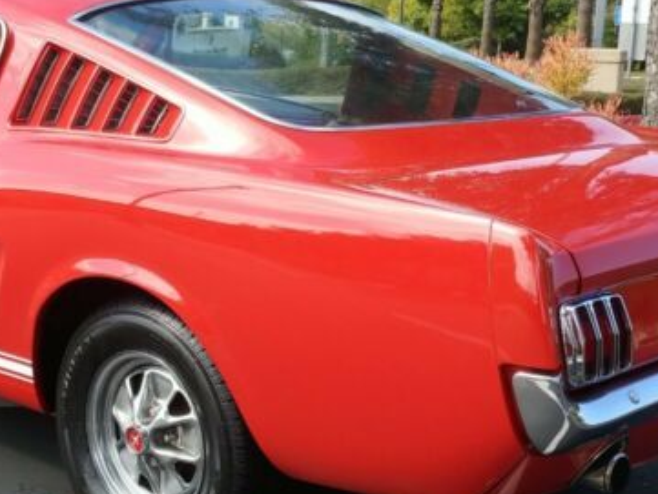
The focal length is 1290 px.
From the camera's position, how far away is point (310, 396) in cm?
293

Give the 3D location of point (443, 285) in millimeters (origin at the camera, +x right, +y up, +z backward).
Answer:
(235, -80, -2696)

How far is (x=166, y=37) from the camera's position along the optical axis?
3678 mm

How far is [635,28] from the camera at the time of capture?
24.2 m

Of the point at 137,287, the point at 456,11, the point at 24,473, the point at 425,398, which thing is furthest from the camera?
the point at 456,11

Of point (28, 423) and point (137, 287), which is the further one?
point (28, 423)

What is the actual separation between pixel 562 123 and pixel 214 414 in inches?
60.5

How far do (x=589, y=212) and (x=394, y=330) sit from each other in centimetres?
52

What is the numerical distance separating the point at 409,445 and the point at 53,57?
5.45 ft

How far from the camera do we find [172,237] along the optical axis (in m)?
3.16

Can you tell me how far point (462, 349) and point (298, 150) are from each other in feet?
2.54

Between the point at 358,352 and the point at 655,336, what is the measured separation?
663mm

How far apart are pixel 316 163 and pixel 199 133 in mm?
356

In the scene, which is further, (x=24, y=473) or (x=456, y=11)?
(x=456, y=11)

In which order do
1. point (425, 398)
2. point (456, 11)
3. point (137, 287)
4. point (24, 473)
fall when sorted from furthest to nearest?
point (456, 11), point (24, 473), point (137, 287), point (425, 398)

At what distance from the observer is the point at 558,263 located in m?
2.64

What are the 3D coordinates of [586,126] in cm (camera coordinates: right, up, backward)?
(78, 36, -405)

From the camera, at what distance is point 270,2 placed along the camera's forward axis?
4.18m

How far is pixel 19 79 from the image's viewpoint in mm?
3781

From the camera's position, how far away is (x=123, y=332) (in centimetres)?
332

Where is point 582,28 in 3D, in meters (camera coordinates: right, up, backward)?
(6.30, 5.47, -33.50)

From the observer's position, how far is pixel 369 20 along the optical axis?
444cm
